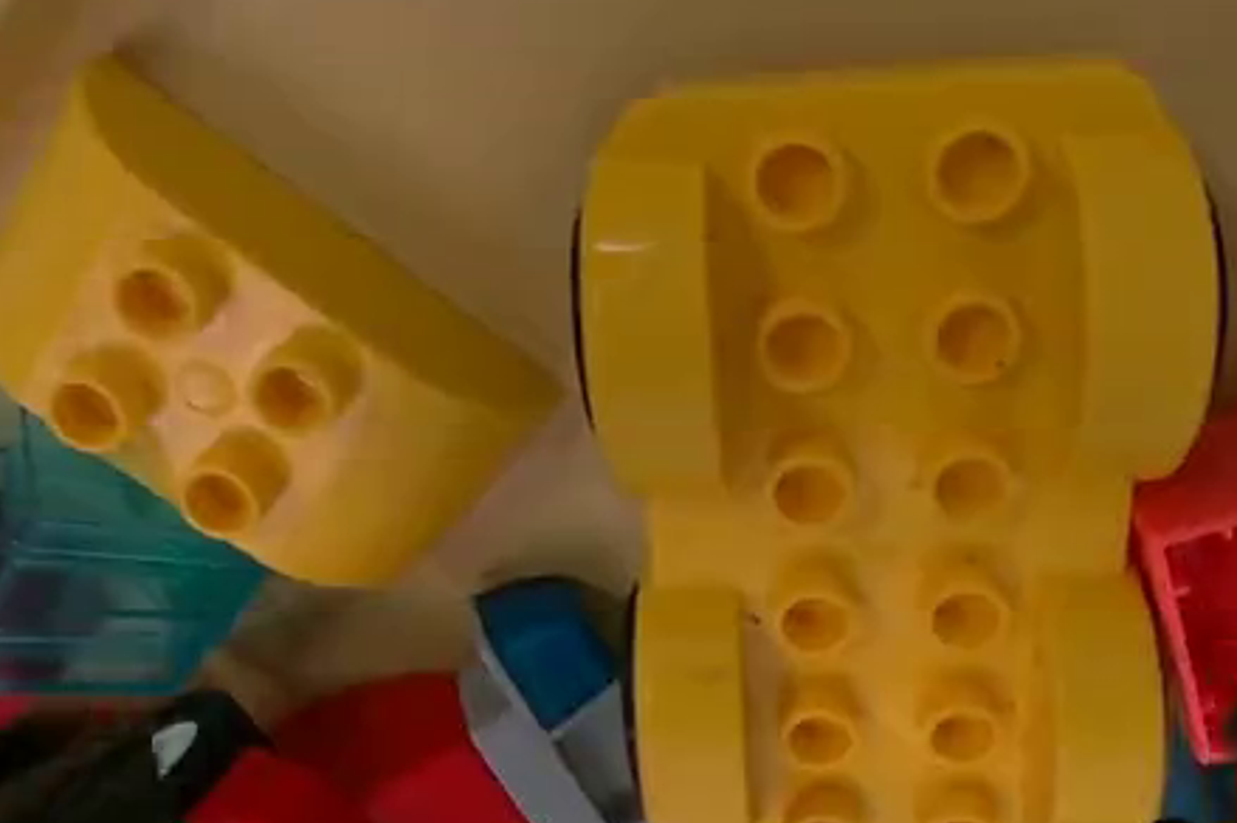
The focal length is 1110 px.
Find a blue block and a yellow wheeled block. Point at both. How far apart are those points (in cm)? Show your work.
Blue block: pixel (71, 582), depth ≈ 12.6 cm
Yellow wheeled block: pixel (900, 311), depth ≈ 10.6 cm
Gap in the image plane ≈ 9.6 cm
Depth gap = 12.6 - 10.6 = 2.0 cm
Total distance = sqrt(gap in the image plane^2 + depth gap^2) = sqrt(9.6^2 + 2.0^2) = 9.8 cm
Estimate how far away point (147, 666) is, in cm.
13.6
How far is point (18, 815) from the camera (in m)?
0.076
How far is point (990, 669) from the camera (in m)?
0.123
